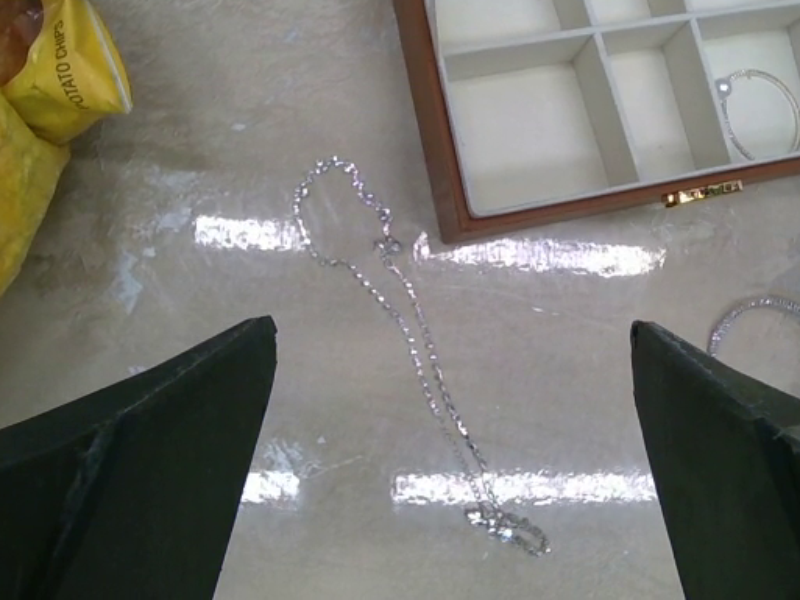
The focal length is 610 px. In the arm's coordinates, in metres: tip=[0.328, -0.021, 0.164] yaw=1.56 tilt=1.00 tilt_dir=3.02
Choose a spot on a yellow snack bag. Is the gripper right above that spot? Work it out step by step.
Yellow snack bag: pixel (46, 47)
Where the gripper would land: (408, 326)
Offset right in the picture ≈ -0.133 m
Offset up in the picture ≈ 0.097 m
Picture right, in the arm's axes = (cos(yaw), sin(yaw)) = (cos(1.56), sin(1.56)) = (0.011, 1.000)
Picture up, in the arm's axes = (-sin(yaw), cos(yaw)) = (-1.000, 0.011)
Move = offset right × picture right + offset up × picture up = -0.133 × (0.011, 1.000) + 0.097 × (-1.000, 0.011) = (-0.098, -0.132) m
New position = tip + move = (0.328, -0.021) + (-0.098, -0.132) = (0.230, -0.153) m
Length of the move = √((-0.098)² + (-0.132)²) = 0.164 m
Lined up (within 0.02 m)? 0.164 ≥ 0.02, so no
